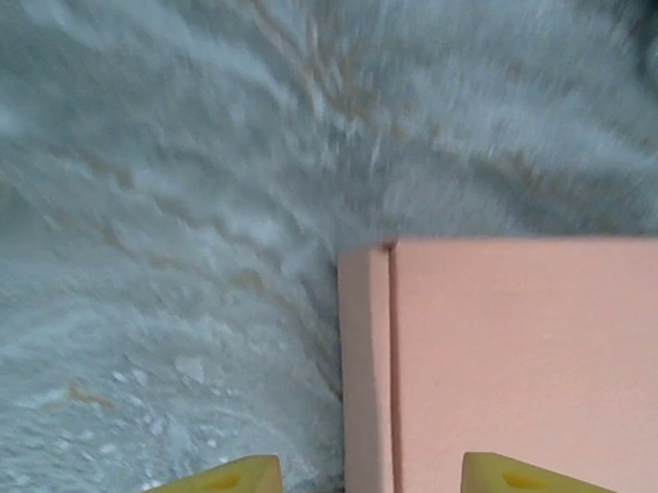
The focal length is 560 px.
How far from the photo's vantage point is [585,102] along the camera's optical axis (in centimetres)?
23.9

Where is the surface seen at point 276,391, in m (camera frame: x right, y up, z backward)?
(-0.018, -0.050, -0.190)

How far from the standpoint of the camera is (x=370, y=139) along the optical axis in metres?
0.208

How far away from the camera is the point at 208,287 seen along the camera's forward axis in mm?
186

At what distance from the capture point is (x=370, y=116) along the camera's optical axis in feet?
0.686

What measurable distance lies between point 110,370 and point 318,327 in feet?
0.225

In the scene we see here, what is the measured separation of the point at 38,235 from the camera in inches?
6.83

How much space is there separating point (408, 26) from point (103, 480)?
193mm

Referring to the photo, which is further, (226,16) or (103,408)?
(226,16)

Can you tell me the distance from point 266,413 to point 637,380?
0.129 meters

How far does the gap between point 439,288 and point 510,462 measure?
3.41 inches

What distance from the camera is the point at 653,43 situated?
25.3cm

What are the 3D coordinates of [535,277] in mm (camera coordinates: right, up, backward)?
(67, -10, -175)

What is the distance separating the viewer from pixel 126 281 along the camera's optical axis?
179 millimetres

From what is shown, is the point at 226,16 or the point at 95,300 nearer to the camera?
the point at 95,300

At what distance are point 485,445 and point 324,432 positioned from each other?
0.058 meters

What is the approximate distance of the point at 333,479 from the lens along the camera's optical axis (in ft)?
0.632

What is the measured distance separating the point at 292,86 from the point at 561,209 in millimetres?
122

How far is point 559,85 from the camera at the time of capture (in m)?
0.236

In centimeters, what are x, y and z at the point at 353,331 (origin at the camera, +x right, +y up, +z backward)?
(0.8, -2.8, -18.2)

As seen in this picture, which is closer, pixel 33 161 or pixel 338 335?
pixel 33 161
